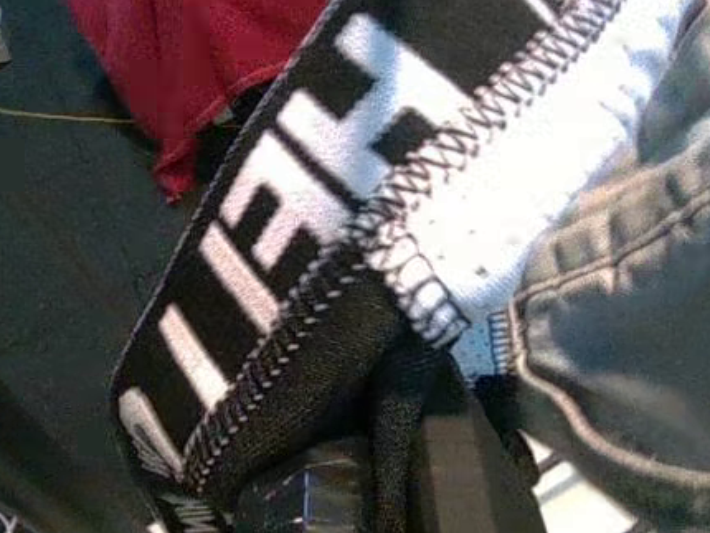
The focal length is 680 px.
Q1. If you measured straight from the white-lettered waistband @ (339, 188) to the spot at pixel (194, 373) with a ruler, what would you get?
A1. 32 millimeters

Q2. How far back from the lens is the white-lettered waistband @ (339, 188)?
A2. 74 millimeters

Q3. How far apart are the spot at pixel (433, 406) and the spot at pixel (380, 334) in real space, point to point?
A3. 10 millimeters

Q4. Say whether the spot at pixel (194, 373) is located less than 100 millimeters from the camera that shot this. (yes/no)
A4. yes

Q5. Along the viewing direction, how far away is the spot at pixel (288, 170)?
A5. 77 millimeters

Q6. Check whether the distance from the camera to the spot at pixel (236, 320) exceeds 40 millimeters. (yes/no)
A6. yes

